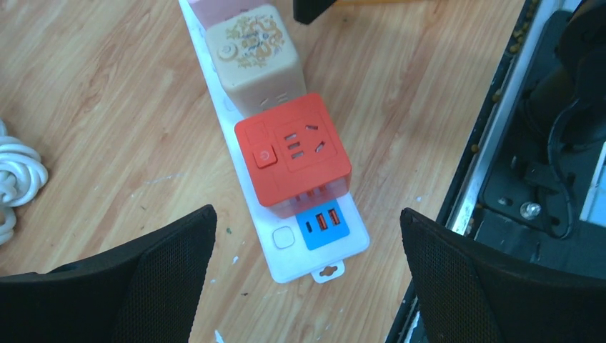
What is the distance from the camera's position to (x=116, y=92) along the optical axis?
1.059 feet

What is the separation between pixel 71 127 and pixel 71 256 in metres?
0.133

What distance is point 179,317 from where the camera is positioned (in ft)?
0.366

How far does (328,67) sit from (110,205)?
0.248m

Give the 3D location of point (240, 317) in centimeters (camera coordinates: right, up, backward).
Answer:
(-5.6, -11.8, -25.2)

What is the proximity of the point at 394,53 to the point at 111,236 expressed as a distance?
31.7cm

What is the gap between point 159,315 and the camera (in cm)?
9.7

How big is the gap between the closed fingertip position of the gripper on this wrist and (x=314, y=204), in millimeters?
73

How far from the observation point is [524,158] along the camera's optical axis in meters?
0.249

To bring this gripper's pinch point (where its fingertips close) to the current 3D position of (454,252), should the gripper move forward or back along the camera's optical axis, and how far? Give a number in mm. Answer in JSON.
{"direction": "back", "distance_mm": 55}

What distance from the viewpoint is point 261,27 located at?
213mm

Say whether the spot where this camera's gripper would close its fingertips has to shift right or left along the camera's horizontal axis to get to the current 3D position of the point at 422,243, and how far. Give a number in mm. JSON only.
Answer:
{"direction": "right", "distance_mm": 46}

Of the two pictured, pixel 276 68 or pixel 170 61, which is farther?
pixel 170 61

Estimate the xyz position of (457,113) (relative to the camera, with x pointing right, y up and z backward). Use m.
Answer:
(0.133, 0.055, -0.274)

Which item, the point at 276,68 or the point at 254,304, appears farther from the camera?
the point at 254,304

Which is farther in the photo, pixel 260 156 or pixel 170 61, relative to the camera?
pixel 170 61

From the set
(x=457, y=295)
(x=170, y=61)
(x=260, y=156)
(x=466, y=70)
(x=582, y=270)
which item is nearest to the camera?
(x=457, y=295)

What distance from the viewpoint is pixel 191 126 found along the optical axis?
302 millimetres

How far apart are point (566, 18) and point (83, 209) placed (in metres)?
0.483

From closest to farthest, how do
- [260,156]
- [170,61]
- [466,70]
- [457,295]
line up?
[457,295] < [260,156] < [466,70] < [170,61]

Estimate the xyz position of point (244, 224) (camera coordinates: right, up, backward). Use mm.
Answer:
(-56, -44, -272)

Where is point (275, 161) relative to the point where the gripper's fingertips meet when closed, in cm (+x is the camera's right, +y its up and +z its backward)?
(-1.9, 2.7, -3.5)

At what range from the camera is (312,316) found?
0.808ft

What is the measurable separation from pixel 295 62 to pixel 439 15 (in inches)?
7.25

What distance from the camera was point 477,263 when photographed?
83 millimetres

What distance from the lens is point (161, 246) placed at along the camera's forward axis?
9.7 centimetres

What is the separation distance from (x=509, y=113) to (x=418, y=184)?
102 millimetres
